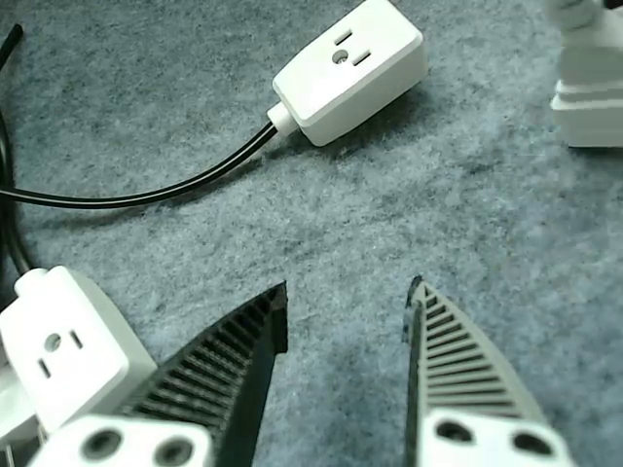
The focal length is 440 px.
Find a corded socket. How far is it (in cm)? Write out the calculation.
Location: (350, 69)
Edges: (292, 114), (413, 25)
Size in the image = sqrt((413 - 292)**2 + (114 - 25)**2) = 150 px
Real size ~ 4.8 cm
Distance from the camera = focal length * real size / size in the image = 440 * 4.8 / 150 = 14.1 cm
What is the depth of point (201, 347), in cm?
9.6
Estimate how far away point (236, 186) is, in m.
0.16
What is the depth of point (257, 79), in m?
0.18
